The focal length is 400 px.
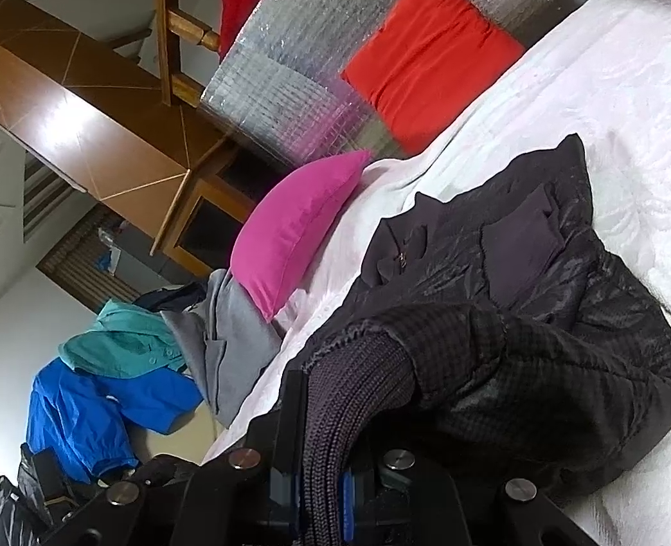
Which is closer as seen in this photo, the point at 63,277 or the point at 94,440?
the point at 94,440

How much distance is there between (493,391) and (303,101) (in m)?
1.172

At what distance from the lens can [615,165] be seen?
0.296 meters

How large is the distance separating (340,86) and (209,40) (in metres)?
0.475

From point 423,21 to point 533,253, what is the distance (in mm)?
816

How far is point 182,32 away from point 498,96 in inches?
40.71

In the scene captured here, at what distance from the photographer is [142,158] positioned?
114.2 cm

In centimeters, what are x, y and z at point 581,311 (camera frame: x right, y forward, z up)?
(16.6, 22.8, -2.5)

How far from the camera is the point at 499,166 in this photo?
496mm

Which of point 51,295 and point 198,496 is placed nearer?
point 198,496

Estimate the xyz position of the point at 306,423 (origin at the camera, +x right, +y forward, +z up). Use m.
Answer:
(-0.007, 0.092, -0.037)

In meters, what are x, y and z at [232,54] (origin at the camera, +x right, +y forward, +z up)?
(-0.305, 1.038, 0.665)

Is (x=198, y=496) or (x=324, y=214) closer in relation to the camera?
(x=198, y=496)

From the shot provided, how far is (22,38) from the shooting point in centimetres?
95.4

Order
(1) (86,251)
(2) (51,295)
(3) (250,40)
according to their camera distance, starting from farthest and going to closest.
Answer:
(1) (86,251)
(2) (51,295)
(3) (250,40)

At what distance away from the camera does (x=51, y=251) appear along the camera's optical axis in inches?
165.75

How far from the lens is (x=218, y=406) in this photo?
3.004ft

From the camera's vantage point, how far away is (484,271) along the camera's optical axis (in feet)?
1.071

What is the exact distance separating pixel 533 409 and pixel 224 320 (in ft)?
3.185

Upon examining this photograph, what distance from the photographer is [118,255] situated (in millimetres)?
4316

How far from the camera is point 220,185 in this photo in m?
1.182

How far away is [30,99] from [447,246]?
1517mm

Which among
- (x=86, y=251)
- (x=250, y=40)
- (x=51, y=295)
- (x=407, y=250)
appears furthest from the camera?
(x=86, y=251)
